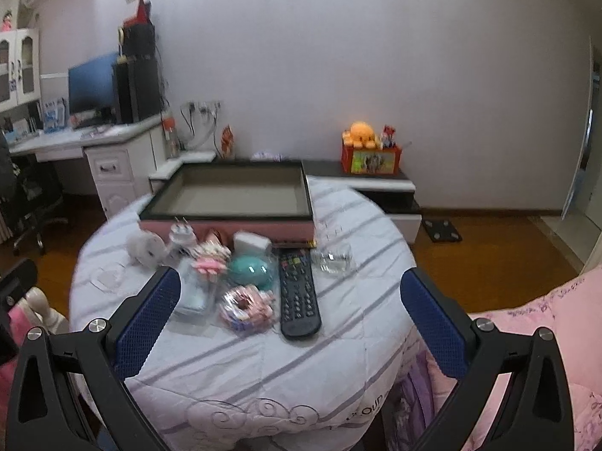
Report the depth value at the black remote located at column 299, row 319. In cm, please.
Around 26.1 cm
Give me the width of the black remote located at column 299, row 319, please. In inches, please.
Around 1.6 in
